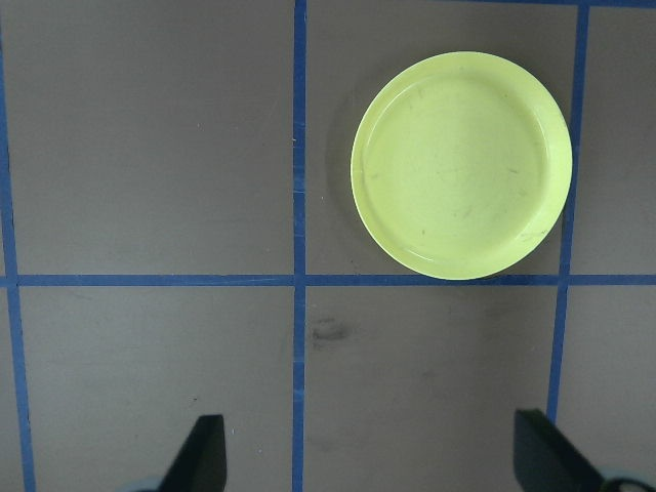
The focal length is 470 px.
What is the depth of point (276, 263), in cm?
41.3
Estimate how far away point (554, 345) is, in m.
0.438
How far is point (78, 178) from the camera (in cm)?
39.3
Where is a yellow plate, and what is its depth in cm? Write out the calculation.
Position in the image: (461, 158)
Edges: (381, 245), (542, 85)
Size in the image = sqrt((542 - 381)^2 + (245 - 85)^2) = 227 px
Real size ≈ 18.5 cm
Depth = focal length * real size / size in the image = 470 * 18.5 / 227 = 38.3 cm
